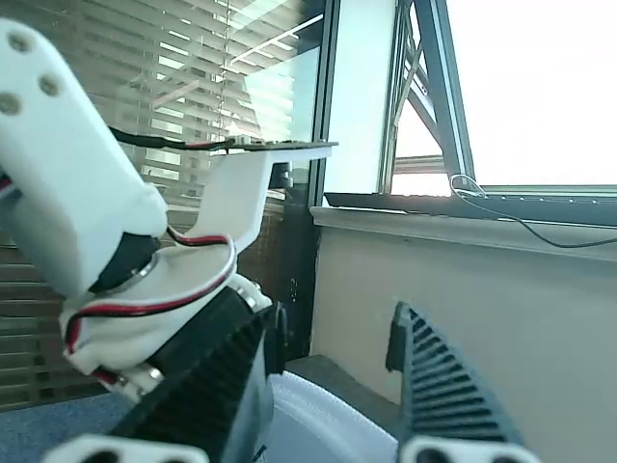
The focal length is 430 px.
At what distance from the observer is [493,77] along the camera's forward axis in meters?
0.90

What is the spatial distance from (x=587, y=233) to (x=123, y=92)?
627 millimetres

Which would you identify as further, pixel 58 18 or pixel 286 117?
pixel 286 117

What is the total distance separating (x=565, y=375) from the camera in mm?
448

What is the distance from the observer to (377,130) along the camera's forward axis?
922 millimetres

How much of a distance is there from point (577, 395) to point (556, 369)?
3.0cm

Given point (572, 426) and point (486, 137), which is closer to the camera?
point (572, 426)

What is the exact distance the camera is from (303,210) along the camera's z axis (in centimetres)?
81.3

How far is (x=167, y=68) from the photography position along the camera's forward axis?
686mm

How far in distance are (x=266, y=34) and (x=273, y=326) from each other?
77.9 cm

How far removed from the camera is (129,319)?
12.1 centimetres

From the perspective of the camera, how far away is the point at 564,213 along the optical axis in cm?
42.1

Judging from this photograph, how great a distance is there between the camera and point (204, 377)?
3.68 inches

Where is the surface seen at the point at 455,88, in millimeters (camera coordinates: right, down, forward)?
(305, -321, 974)

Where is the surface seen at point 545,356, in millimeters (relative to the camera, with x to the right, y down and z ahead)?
(241, 133, 465)

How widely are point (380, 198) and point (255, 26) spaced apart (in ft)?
1.32

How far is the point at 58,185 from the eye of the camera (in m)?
0.11

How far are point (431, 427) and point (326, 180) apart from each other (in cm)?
77.0

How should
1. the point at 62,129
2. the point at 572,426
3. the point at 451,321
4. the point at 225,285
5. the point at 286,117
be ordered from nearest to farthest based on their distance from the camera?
the point at 62,129 < the point at 225,285 < the point at 572,426 < the point at 451,321 < the point at 286,117

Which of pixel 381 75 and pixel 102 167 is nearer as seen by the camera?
pixel 102 167

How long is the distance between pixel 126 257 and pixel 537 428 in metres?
0.50

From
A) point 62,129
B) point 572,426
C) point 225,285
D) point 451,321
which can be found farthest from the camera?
point 451,321

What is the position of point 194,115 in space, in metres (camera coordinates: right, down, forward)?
(-0.205, -0.192, 0.716)
